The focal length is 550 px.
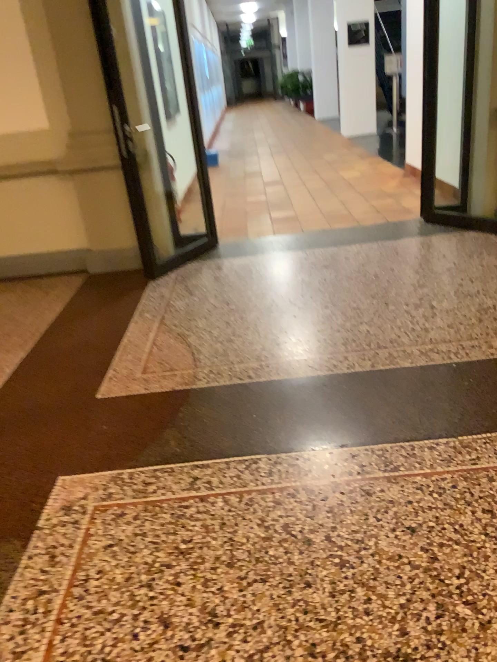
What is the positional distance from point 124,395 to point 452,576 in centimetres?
158

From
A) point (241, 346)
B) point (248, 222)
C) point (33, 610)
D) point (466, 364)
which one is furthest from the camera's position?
point (248, 222)

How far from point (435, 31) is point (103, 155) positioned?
2656mm

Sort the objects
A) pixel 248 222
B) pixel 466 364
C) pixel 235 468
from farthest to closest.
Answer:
pixel 248 222 → pixel 466 364 → pixel 235 468

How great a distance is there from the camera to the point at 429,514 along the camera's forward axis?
1.68m

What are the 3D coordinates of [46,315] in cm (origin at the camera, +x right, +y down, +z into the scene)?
(-132, -5, 360)

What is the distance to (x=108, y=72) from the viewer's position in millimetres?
3916

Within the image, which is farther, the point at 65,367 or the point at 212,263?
the point at 212,263

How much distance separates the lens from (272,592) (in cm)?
150

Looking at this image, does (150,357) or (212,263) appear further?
(212,263)

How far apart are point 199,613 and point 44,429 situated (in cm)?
120

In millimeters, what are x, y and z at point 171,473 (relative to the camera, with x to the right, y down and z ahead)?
(-279, 545, 2000)

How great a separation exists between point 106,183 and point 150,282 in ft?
2.93

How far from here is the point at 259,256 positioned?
420 centimetres

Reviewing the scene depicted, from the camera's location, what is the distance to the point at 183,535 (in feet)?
5.64

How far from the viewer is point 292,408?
2285mm

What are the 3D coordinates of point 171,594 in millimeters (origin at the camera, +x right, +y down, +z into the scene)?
(-213, 755, 1527)

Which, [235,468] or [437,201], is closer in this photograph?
[235,468]

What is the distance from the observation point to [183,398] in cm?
245

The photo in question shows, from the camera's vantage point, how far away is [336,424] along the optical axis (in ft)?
7.07

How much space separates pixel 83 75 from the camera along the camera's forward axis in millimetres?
3924

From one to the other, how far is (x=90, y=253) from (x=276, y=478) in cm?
306

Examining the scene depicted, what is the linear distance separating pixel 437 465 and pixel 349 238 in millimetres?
2747
